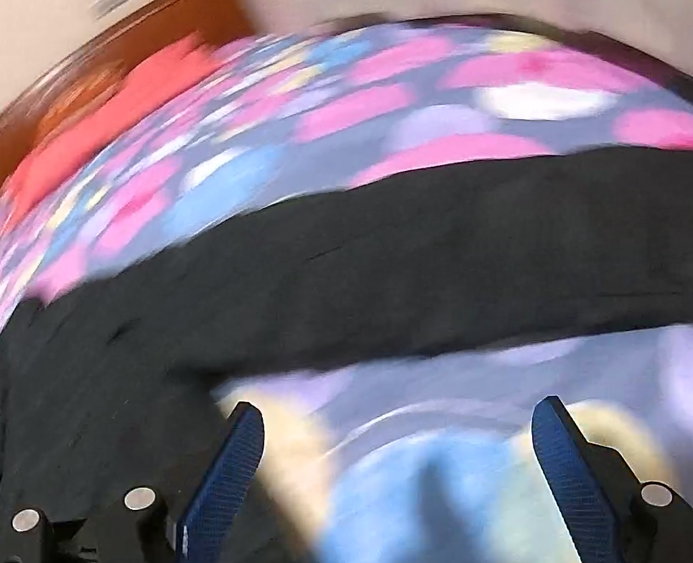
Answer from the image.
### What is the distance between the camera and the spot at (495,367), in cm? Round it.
Roughly 19 centimetres from the viewpoint.

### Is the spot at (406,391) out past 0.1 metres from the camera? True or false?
True.

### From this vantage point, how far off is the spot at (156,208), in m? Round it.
0.51 metres.

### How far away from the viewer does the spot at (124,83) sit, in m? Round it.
It's roughly 1.26 metres from the lens.

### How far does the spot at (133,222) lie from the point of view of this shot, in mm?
Roughly 516 millimetres from the viewpoint.

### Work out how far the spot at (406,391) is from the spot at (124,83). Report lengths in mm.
1510 millimetres

